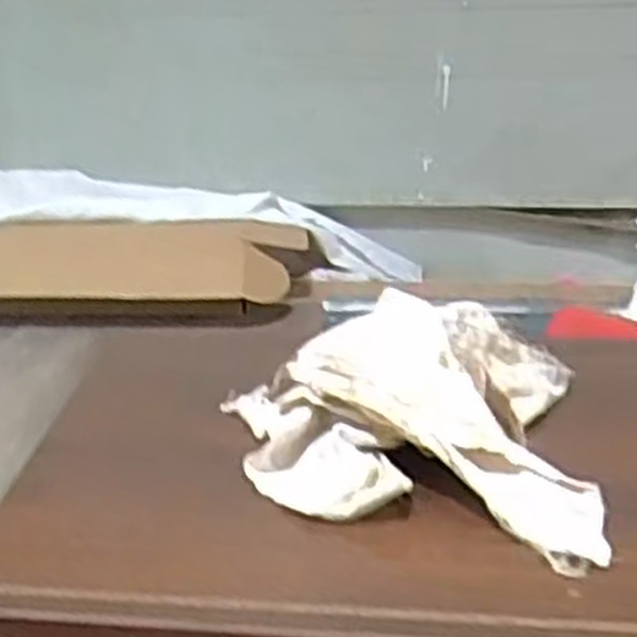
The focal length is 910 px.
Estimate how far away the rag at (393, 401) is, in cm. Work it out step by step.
Endpoints: (221, 406), (602, 494)
Actual size ~ 23.0 cm
Size in pixels = sqrt((602 - 221)**2 + (494 - 406)**2) = 391 px
Depth = focal length * actual size / size in pixels = 910 * 23.0 / 391 = 53.5 cm
